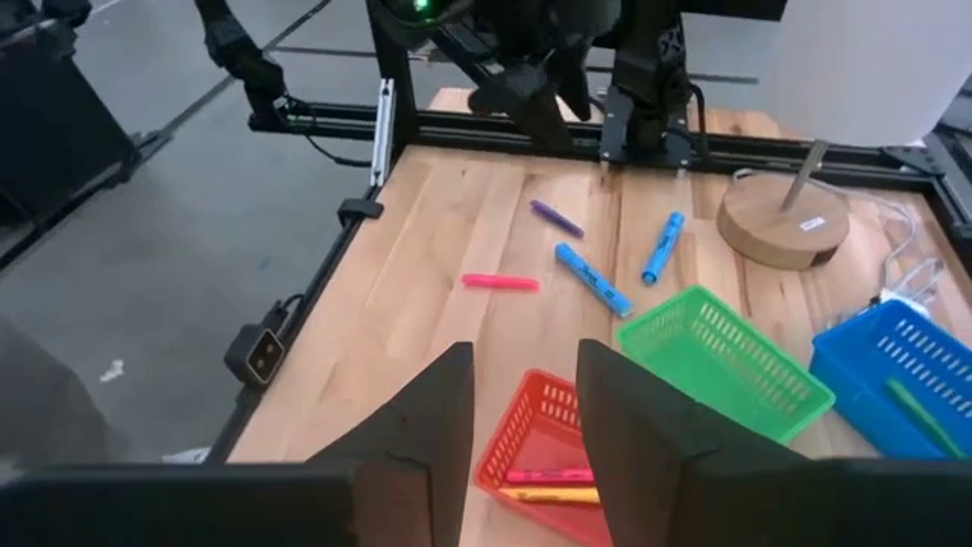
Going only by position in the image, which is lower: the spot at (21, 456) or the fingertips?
the spot at (21, 456)

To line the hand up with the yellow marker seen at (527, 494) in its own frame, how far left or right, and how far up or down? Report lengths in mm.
right: 27; down: 256

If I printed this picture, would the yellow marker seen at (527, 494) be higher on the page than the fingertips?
no

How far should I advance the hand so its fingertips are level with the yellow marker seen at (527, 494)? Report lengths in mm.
220

